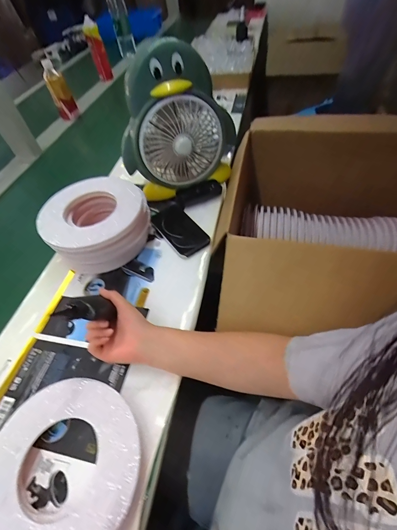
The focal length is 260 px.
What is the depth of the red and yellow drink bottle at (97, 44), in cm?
120.5
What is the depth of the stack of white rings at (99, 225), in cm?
53.3
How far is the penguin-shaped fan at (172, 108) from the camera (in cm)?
58.6
